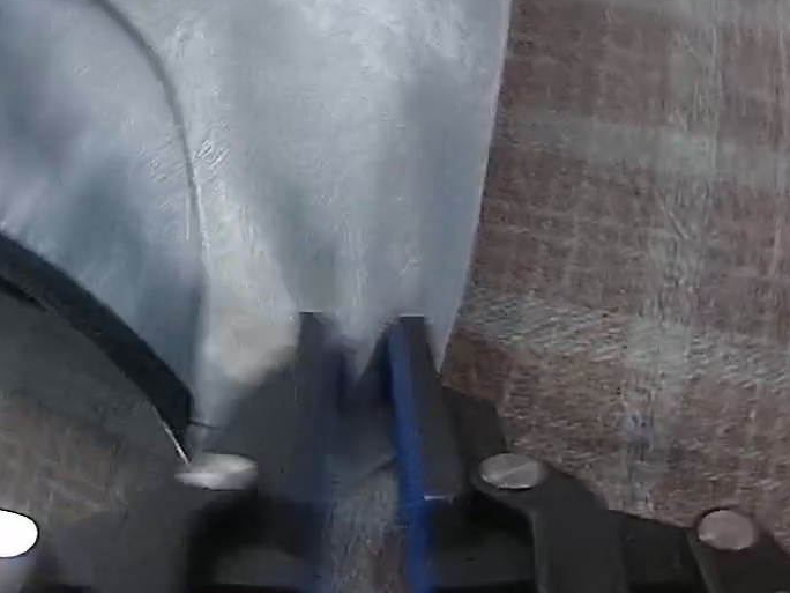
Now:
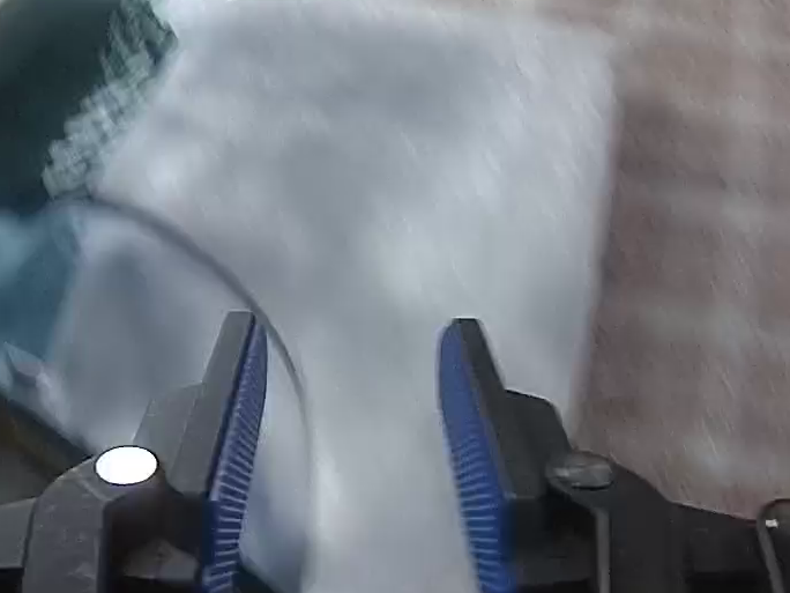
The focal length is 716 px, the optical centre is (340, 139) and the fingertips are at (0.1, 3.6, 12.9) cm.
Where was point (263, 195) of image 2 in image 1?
out of view
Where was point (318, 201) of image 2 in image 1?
out of view
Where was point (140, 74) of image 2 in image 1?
out of view
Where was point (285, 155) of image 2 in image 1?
out of view
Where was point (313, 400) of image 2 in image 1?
[187, 110]
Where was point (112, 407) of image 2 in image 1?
out of view
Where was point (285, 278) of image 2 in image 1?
out of view
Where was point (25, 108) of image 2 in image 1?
out of view
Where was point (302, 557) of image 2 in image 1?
[192, 310]
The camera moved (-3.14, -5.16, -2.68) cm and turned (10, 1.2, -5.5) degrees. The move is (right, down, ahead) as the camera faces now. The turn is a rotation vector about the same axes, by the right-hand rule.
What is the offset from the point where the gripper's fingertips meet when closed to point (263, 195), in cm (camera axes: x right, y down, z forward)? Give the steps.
Match in image 1: out of view, so can't triangulate
Depth by eye: about 22.3 cm
Right of the camera = (x - centre x) * depth / focal length = (263 - 340) * 22.3 / 716 = -2.4 cm
Down from the camera = (y - centre y) * depth / focal length = (195 - 139) * 22.3 / 716 = 1.7 cm
From the fingertips = (right, down, depth) - fingertips = (-2.4, 1.7, 22.3) - (0.1, 3.6, 12.9) = (-2.5, -1.9, 9.4) cm
Would closing now pinch that exact spot? no
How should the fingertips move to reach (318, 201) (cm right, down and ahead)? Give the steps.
Match in image 1: out of view, so can't triangulate
Depth by eye: about 22.0 cm
Right of the camera = (x - centre x) * depth / focal length = (318 - 340) * 22.0 / 716 = -0.7 cm
Down from the camera = (y - centre y) * depth / focal length = (201 - 139) * 22.0 / 716 = 1.9 cm
From the fingertips = (right, down, depth) - fingertips = (-0.7, 1.9, 22.0) - (0.1, 3.6, 12.9) = (-0.8, -1.7, 9.1) cm
Would closing now pinch that exact spot? no
